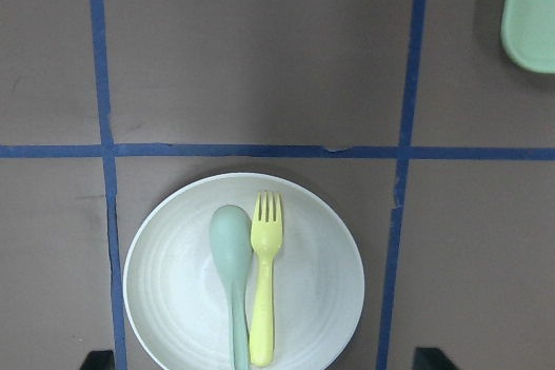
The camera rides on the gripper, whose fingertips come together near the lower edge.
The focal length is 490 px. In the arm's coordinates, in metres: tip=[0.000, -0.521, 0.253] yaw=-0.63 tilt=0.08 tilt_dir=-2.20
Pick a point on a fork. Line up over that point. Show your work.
Fork: at (266, 220)
Spot straight below the gripper: (248, 201)
Offset right in the picture ≈ 0.015 m
Offset up in the picture ≈ -0.014 m
Picture right, in the arm's axes = (cos(yaw), sin(yaw)) = (cos(-0.63), sin(-0.63)) = (0.808, -0.589)
Picture up, in the arm's axes = (-sin(yaw), cos(yaw)) = (0.589, 0.808)
Move = offset right × picture right + offset up × picture up = 0.015 × (0.808, -0.589) + (-0.014) × (0.589, 0.808) = (0.004, -0.020) m
New position = tip + move = (0.000, -0.521) + (0.004, -0.020) = (0.004, -0.541) m
Length of the move = √(0.004² + (-0.020)²) = 0.02040 m
Lined up to begin with (within 0.02 m)? 0.02040 ≥ 0.02, so no
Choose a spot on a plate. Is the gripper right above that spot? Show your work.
Plate: at (173, 292)
Spot straight below the gripper: (248, 201)
Offset right in the picture ≈ -0.065 m
Offset up in the picture ≈ -0.079 m
Picture right, in the arm's axes = (cos(yaw), sin(yaw)) = (cos(-0.63), sin(-0.63)) = (0.808, -0.589)
Picture up, in the arm's axes = (-sin(yaw), cos(yaw)) = (0.589, 0.808)
Move = offset right × picture right + offset up × picture up = -0.065 × (0.808, -0.589) + (-0.079) × (0.589, 0.808) = (-0.099, -0.026) m
New position = tip + move = (0.000, -0.521) + (-0.099, -0.026) = (-0.099, -0.547) m
Length of the move = √((-0.099)² + (-0.026)²) = 0.102 m
Lined up (within 0.02 m)? 0.102 ≥ 0.02, so no
